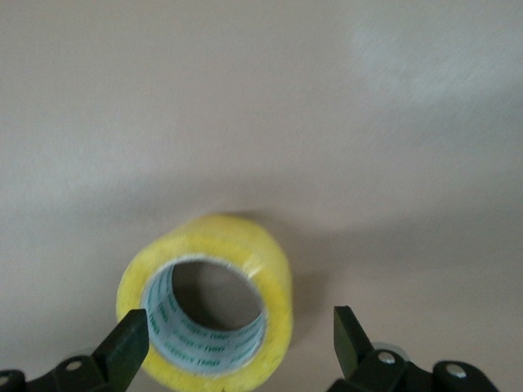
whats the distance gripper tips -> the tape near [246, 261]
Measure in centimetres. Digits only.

2.7

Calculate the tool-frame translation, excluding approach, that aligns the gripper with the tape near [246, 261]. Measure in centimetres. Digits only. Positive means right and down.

[0.2, -2.3]

